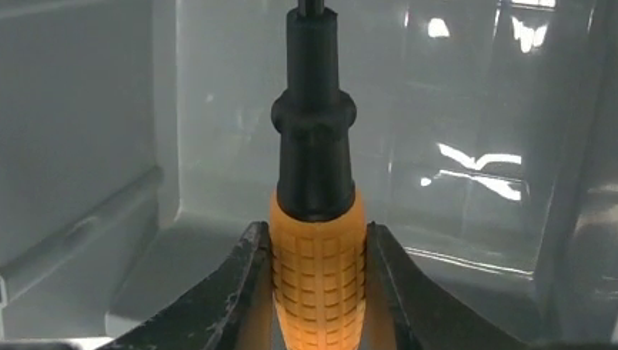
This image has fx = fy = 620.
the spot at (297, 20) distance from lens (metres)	0.12
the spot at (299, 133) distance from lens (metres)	0.12
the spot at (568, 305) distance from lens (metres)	0.31
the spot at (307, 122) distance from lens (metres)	0.12
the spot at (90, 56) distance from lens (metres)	0.33
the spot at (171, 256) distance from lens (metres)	0.43
